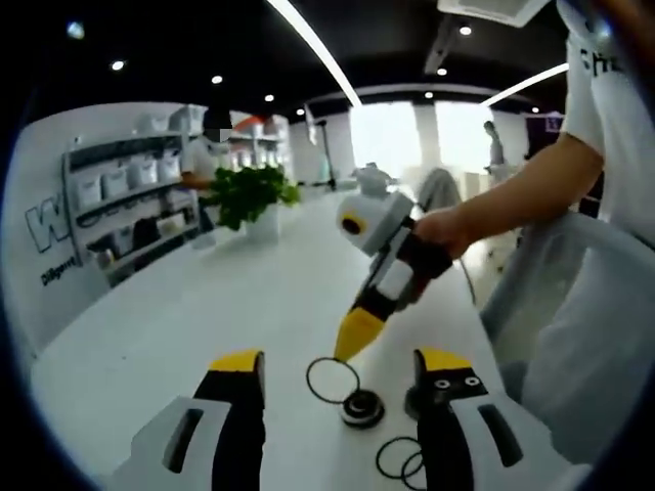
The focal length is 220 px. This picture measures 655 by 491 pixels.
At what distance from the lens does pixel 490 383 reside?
0.16m

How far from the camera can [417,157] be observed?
437.4 cm

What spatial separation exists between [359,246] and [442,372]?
0.18 metres

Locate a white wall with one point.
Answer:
(50, 228)

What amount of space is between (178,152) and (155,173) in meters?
0.82

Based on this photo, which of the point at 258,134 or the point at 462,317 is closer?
the point at 462,317

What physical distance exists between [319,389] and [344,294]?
0.20 metres

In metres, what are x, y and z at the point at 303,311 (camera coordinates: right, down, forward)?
(-0.052, 0.101, 0.354)

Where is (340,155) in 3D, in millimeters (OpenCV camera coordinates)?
(138, -2290, 4881)

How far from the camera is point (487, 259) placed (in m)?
1.82

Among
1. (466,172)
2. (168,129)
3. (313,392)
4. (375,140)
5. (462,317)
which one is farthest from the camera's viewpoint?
(375,140)

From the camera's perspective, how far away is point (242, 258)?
2.109ft

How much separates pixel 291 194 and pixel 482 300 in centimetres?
148.7

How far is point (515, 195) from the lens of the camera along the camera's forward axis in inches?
7.49

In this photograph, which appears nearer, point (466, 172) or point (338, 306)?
point (338, 306)

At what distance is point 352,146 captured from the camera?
473.1 centimetres

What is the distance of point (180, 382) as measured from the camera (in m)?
0.21

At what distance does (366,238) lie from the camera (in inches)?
9.01
